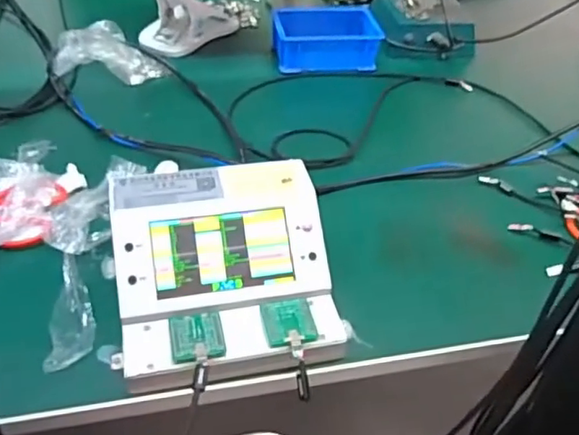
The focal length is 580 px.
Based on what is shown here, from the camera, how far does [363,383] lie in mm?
981

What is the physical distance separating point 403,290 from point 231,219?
174mm

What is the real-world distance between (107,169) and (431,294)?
13.94 inches

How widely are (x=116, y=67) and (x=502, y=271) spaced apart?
0.538 metres

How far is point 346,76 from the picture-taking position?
81.6 centimetres

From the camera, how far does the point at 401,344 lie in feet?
1.680

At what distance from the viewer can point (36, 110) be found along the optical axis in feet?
2.260

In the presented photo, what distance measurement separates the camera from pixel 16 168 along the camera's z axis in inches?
23.33

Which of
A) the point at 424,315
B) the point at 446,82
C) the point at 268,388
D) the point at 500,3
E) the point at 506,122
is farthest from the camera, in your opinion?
the point at 500,3

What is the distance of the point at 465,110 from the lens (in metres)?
0.746

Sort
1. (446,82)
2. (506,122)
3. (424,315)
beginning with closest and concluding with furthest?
(424,315)
(506,122)
(446,82)

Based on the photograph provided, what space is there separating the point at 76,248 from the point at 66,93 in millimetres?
286

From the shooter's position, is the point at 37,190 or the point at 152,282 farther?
the point at 37,190

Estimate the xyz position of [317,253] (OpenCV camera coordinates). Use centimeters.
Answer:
(2.3, 3.0, 48.4)

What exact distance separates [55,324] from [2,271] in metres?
0.092

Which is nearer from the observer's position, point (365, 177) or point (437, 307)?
point (437, 307)

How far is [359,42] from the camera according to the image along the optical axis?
2.602 feet

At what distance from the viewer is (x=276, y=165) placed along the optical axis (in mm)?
512

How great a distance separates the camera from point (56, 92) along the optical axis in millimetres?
715

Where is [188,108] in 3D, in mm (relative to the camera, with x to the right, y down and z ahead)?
(-126, -135, 718)

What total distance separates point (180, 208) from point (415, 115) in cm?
38.0

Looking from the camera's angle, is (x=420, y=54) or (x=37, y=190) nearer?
(x=37, y=190)

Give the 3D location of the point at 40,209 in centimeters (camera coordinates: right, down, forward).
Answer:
(-23.8, -0.8, 55.3)
